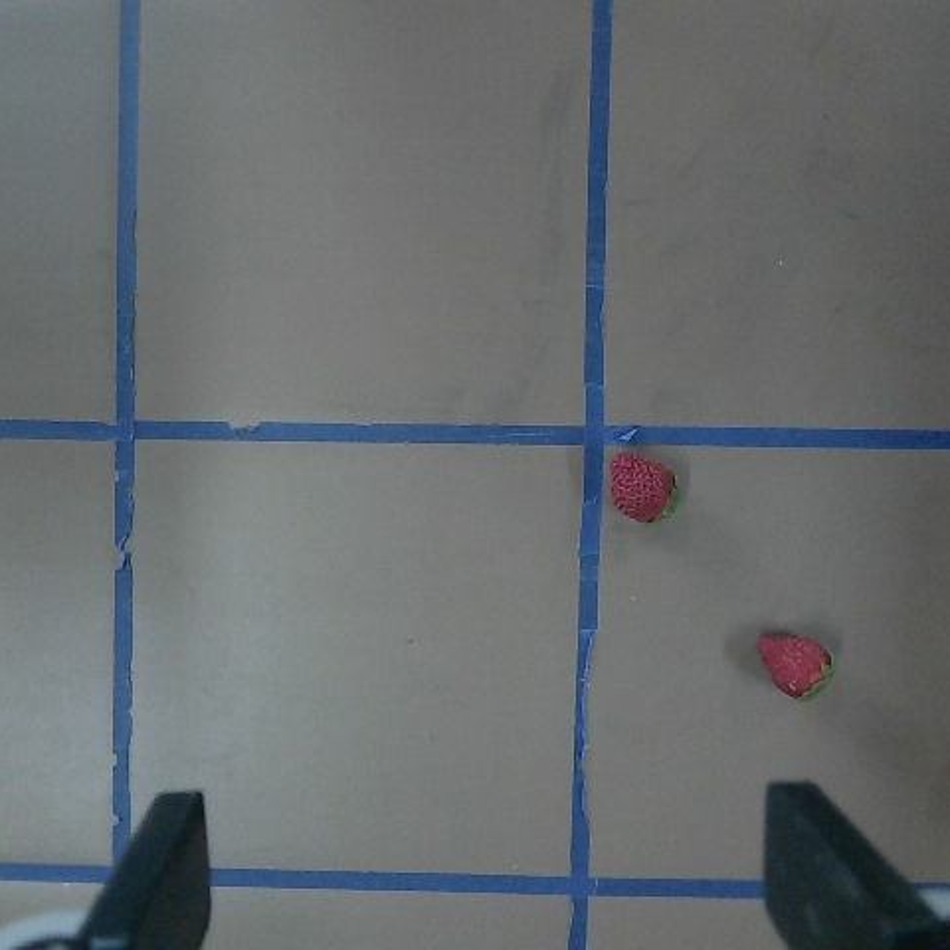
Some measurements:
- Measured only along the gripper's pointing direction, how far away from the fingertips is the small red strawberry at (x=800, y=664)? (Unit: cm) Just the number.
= 29.1
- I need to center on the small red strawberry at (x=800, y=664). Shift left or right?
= right
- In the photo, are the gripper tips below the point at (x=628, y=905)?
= no
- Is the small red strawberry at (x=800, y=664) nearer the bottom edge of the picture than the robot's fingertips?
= no
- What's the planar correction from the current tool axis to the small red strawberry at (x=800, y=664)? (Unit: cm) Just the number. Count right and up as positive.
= [17.8, -6.5]
